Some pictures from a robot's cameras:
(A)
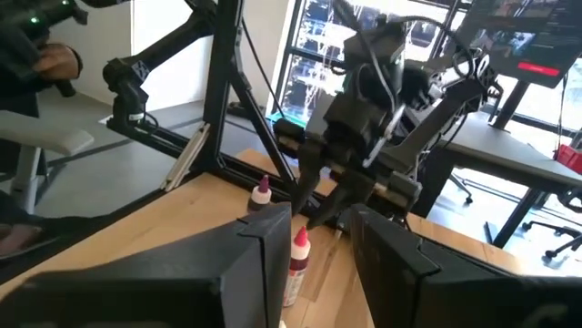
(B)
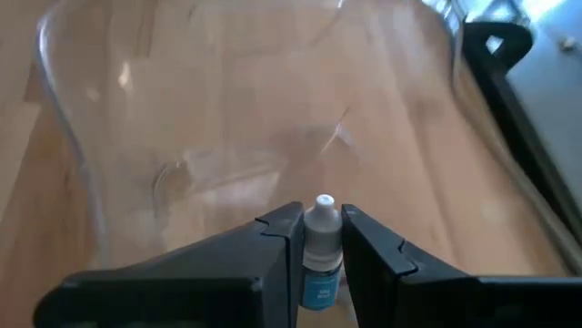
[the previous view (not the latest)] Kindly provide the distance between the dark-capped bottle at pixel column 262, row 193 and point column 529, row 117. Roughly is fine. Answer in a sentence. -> Point column 529, row 117 lies at a distance from the dark-capped bottle at pixel column 262, row 193 of about 3.3 metres.
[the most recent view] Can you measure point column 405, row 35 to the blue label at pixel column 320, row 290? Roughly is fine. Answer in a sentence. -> The segment joining point column 405, row 35 and the blue label at pixel column 320, row 290 has a length of 0.3 metres.
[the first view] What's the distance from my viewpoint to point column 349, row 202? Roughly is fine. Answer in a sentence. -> From the lens, point column 349, row 202 is about 0.3 metres away.
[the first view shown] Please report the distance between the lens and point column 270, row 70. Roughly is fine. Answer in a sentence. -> Along the camera's viewing axis, point column 270, row 70 is 3.5 metres out.
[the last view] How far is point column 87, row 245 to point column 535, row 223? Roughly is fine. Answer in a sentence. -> Point column 535, row 223 lies at a distance from point column 87, row 245 of about 0.3 metres.
